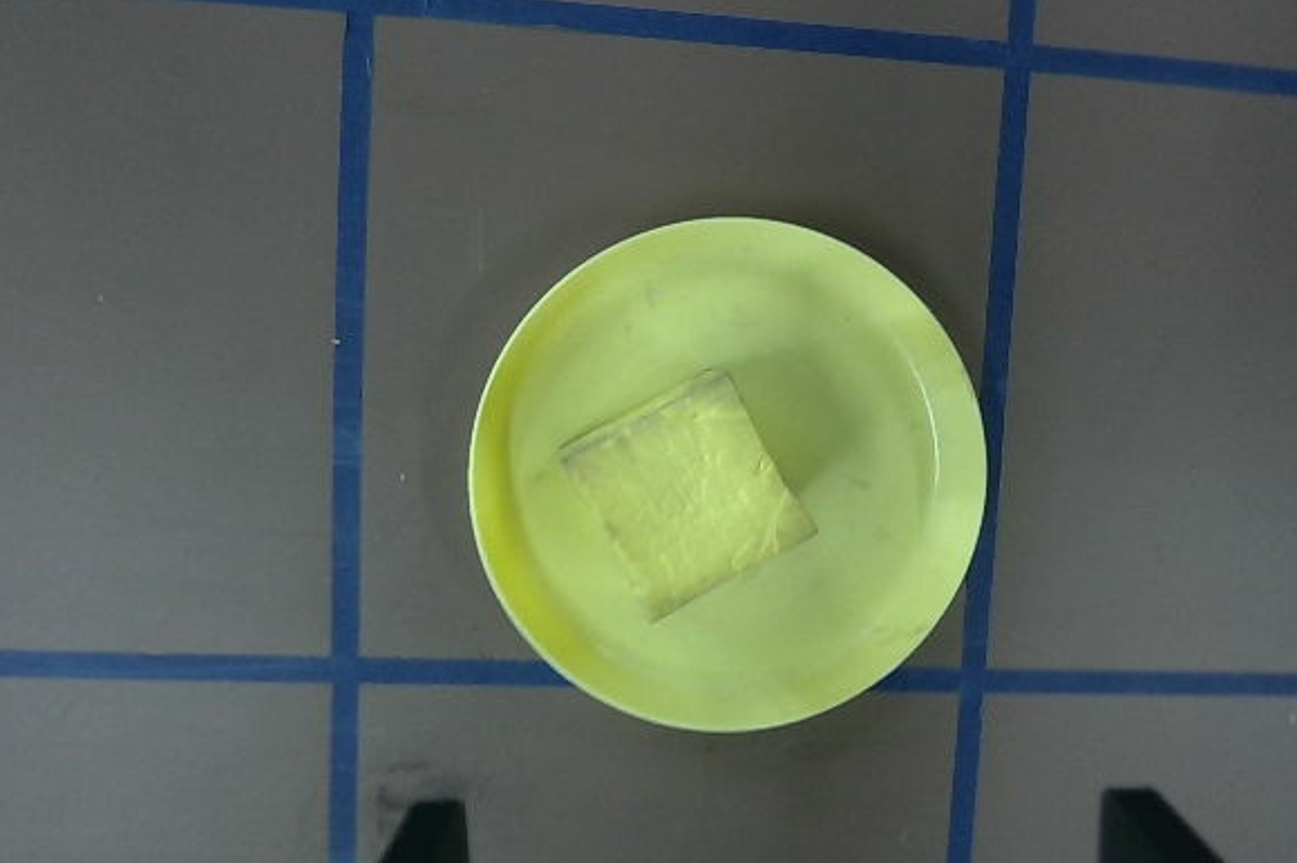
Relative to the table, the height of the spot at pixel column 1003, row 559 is 0 cm.
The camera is 38 cm above the table.
